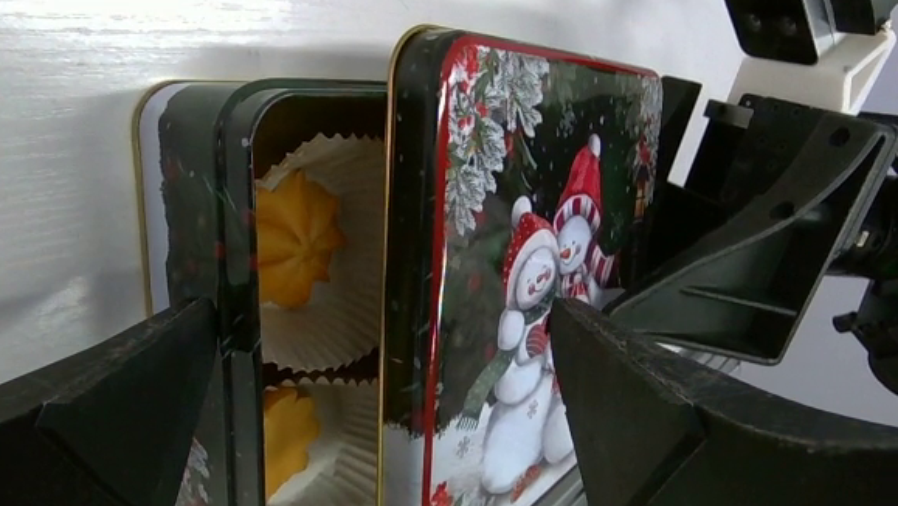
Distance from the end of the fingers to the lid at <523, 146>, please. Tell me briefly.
0.063 m in a straight line.
